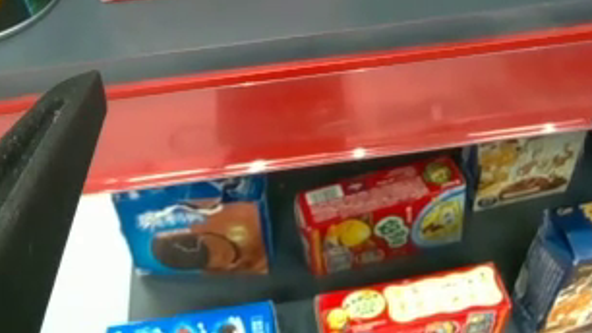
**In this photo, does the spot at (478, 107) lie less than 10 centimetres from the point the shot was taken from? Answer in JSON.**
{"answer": false}

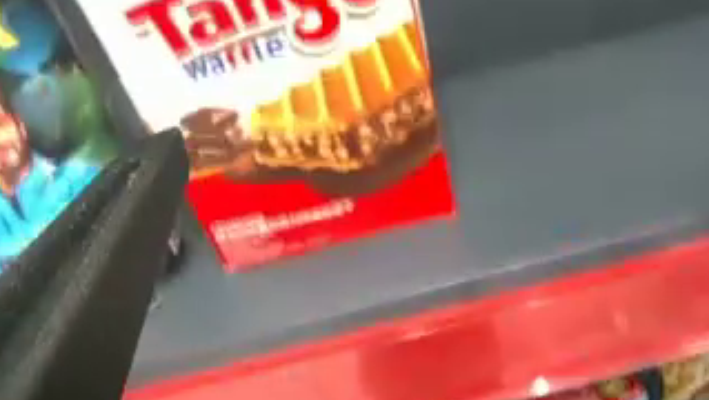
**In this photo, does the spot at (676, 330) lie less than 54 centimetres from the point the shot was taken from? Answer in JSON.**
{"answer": true}

